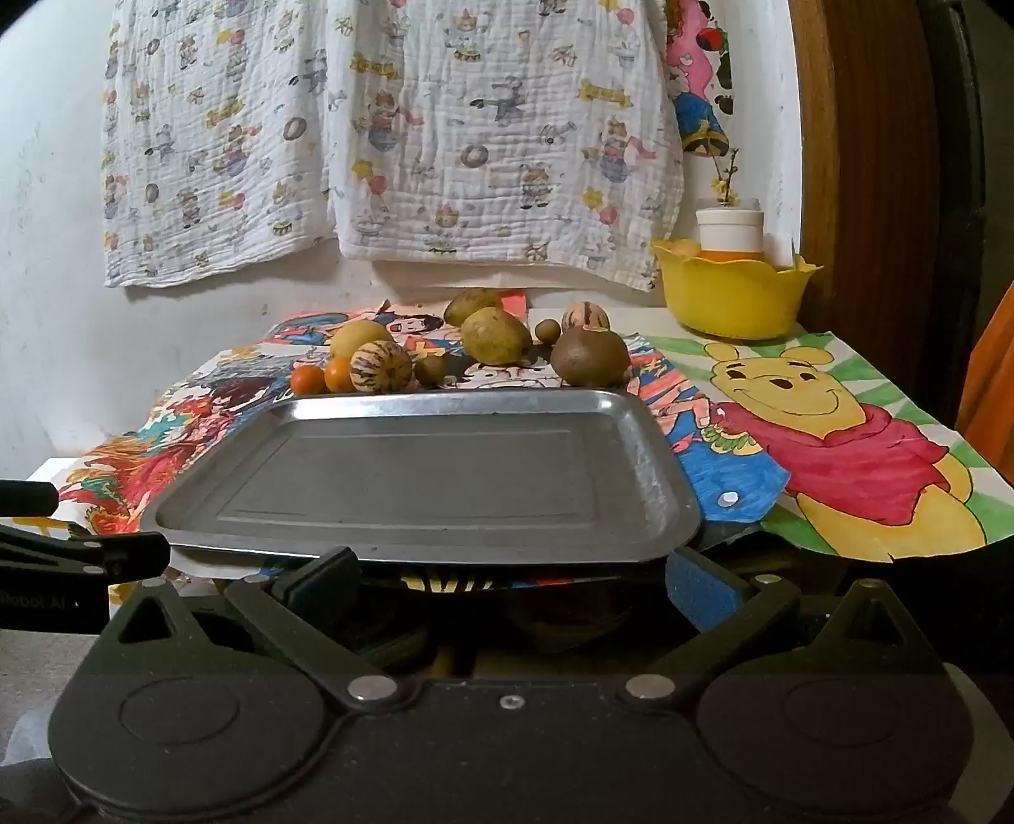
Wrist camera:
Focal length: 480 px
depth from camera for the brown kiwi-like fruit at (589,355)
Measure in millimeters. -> about 378 mm
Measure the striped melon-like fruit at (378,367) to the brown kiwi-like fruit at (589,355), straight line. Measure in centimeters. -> about 17.1 cm
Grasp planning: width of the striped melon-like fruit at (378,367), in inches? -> about 2.1 in
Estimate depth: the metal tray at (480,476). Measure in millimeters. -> about 281 mm
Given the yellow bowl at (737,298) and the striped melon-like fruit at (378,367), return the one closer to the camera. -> the striped melon-like fruit
